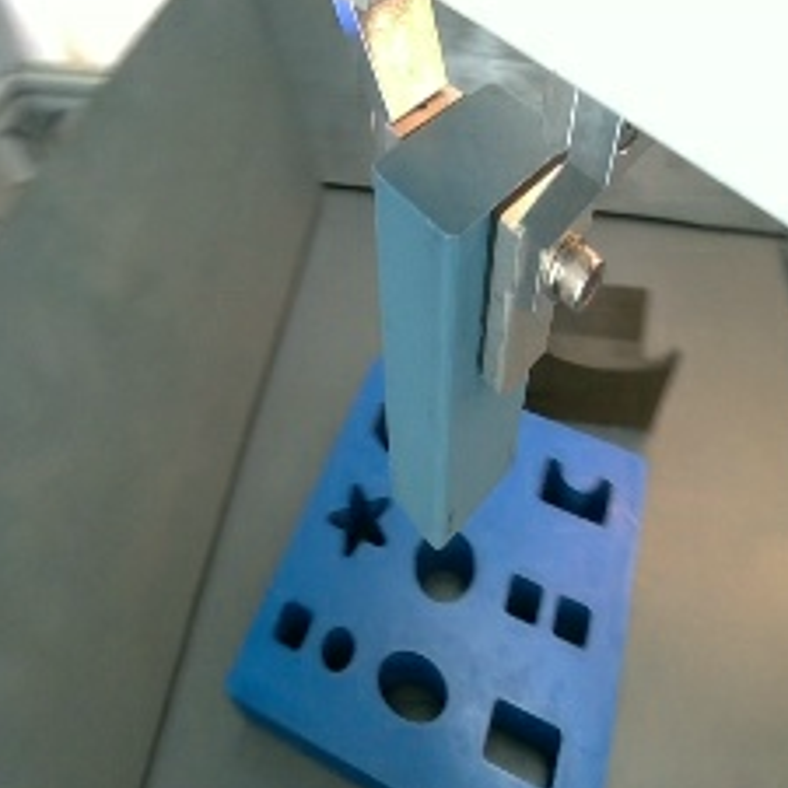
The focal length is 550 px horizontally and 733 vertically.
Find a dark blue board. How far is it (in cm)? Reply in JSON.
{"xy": [471, 684], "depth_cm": 33.8}
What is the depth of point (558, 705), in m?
0.331
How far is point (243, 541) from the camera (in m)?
0.439
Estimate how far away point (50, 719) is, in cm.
32.3
